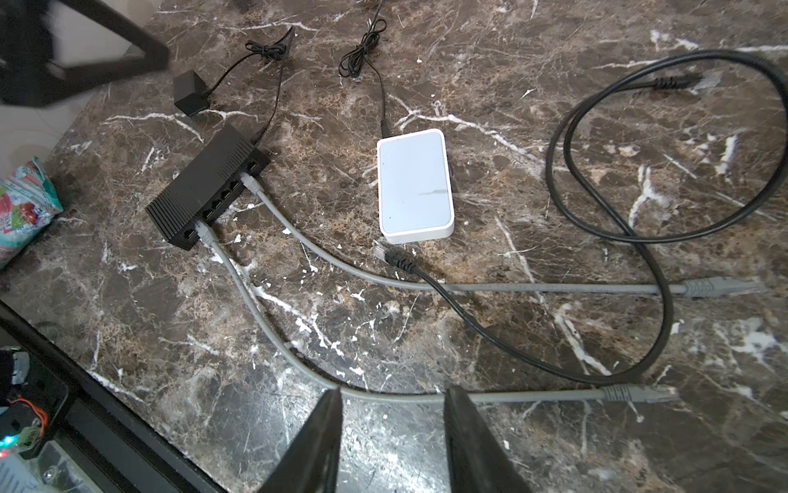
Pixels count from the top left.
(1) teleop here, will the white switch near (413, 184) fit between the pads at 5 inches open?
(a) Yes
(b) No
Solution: a
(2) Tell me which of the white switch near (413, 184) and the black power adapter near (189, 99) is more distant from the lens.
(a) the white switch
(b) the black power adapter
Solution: b
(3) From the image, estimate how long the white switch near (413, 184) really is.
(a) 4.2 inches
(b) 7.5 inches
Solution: a
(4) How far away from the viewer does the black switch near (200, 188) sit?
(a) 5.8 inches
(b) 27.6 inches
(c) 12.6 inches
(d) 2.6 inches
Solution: c
